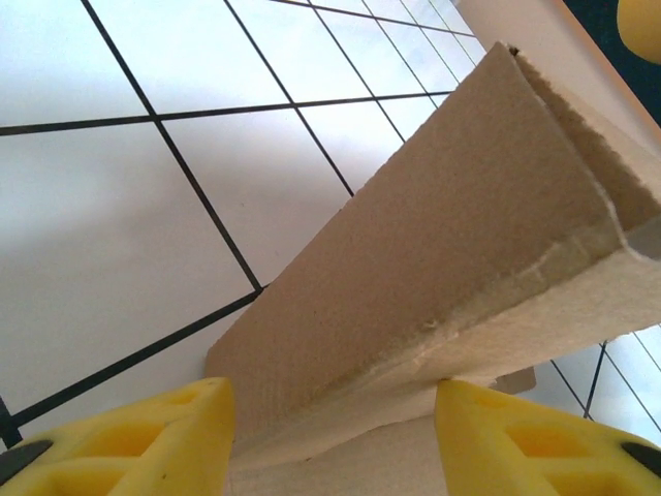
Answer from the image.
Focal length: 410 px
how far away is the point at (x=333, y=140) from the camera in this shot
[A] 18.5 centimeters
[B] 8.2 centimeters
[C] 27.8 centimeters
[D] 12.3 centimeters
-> C
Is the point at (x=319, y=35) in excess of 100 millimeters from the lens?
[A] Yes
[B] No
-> A
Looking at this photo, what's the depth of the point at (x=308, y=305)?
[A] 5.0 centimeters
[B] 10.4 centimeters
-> B
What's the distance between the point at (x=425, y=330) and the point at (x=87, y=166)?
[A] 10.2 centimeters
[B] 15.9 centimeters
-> B
